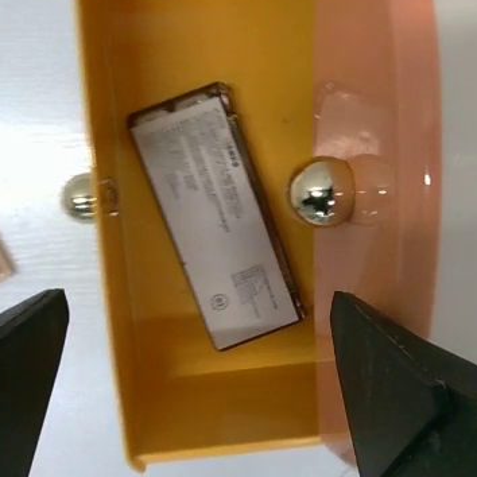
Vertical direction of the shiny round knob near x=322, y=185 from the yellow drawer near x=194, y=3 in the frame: down
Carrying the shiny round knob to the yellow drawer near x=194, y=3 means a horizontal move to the left in the frame.
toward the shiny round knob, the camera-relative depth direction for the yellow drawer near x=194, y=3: closer
